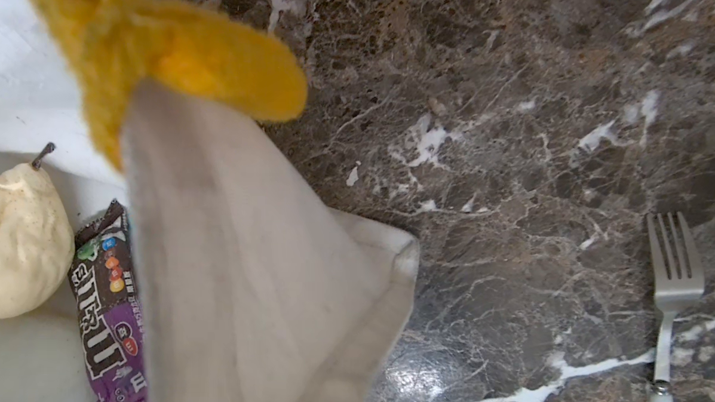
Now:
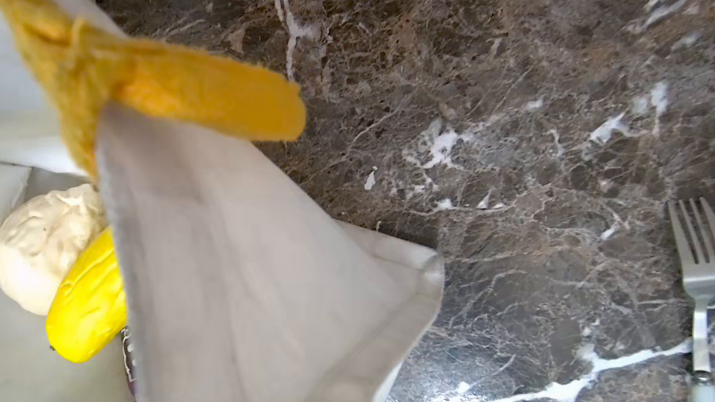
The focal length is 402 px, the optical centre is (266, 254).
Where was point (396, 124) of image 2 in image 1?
[383, 117]
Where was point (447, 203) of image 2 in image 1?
[430, 204]
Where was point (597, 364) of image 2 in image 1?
[565, 371]
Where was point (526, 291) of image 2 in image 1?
[503, 298]
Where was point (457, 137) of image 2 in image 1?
[446, 135]
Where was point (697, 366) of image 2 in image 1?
[658, 376]
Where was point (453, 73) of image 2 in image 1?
[445, 65]
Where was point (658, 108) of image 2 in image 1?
[647, 118]
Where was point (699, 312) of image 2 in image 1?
[666, 325]
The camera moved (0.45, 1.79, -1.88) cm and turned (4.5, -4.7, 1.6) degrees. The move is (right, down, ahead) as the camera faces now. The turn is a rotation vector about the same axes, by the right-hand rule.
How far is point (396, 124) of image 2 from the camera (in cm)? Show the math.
In image 1: (383, 117)
Lens distortion: small, but non-square pixels can throw off triangulation
Estimated depth: about 26.0 cm
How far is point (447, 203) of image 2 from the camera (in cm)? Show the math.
In image 1: (430, 204)
Lens distortion: small
Without the rotation = (430, 204) rotated by (-4.5, 4.7, -1.6) degrees = (467, 229)
Disparity in y = 229 - 203 = 26 px
Pixels from centre = 229 - 254 = -25 px
Depth = (focal length * move down - pixels from centre * move ahead) / disparity = (402 * 1.79 - (-25) * (-1.88)) / 26 = (719.58 - 47) / 26 = 672.58 / 26 = 25.9 cm
